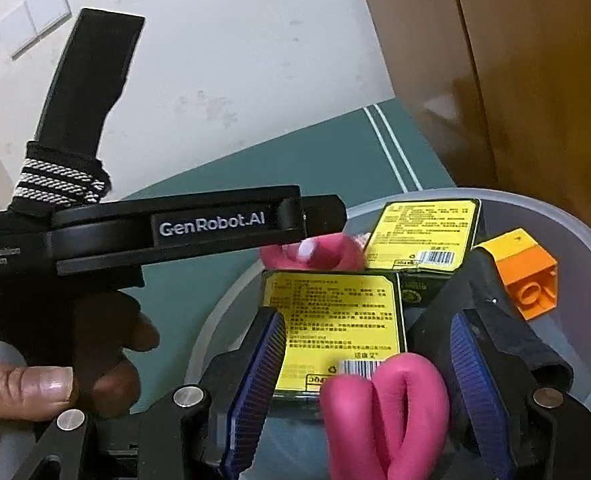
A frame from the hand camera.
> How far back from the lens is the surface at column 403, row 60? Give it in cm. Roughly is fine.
49 cm
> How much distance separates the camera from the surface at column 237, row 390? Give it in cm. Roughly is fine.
8 cm
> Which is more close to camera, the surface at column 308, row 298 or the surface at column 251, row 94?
the surface at column 308, row 298
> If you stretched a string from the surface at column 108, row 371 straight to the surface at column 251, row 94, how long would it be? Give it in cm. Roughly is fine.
62 cm
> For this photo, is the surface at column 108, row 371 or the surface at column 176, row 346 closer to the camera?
the surface at column 108, row 371
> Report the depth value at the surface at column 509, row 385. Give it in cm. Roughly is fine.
8 cm
